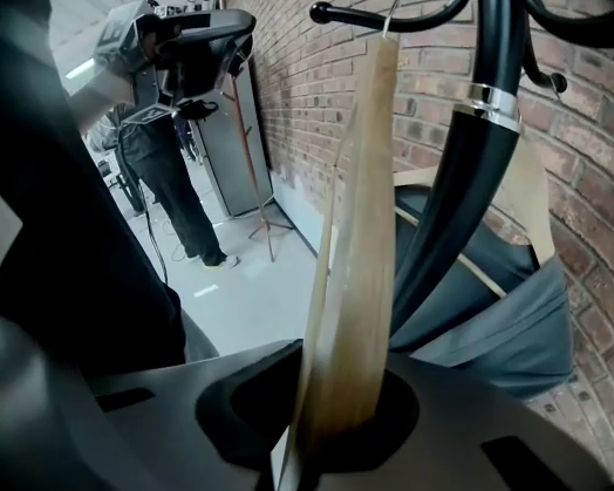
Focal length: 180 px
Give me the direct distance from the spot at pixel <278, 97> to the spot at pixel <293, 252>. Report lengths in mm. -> about 1098 mm
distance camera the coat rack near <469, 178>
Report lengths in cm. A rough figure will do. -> about 9 cm
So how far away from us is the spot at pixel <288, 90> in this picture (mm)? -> about 818 mm
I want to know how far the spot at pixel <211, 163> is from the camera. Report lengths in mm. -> about 1374 mm
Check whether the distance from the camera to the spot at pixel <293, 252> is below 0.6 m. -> no
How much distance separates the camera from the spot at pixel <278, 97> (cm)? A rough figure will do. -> about 96 cm
